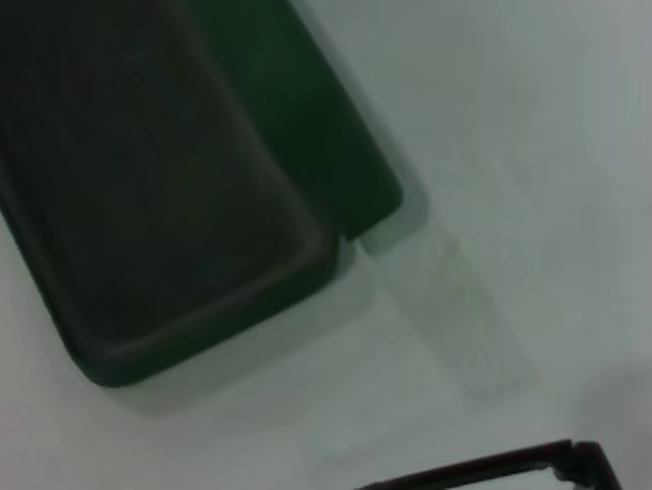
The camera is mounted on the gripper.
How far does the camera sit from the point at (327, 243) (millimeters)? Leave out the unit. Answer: 263
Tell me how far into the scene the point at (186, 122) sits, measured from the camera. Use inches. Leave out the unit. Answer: 11
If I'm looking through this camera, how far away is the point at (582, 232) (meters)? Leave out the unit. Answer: 0.27
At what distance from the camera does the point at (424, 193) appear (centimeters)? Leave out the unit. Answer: 28
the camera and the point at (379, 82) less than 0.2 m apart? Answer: no
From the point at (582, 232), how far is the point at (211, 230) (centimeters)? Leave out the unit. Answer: 9
